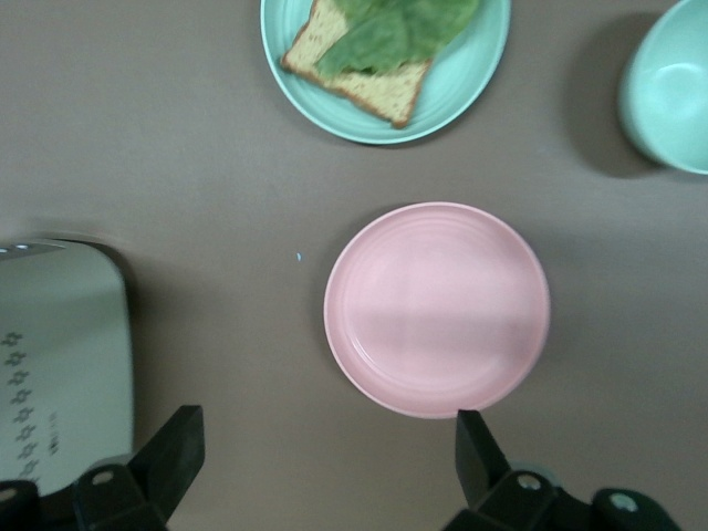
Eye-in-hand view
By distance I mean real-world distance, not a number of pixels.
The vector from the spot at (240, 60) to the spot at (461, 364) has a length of 0.345 m.
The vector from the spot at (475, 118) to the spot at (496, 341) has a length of 0.204 m.
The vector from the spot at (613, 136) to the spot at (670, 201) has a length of 0.079 m.
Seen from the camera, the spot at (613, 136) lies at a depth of 0.371 m.
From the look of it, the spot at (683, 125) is 0.355 m from the camera.
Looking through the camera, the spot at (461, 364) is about 0.413 m away.
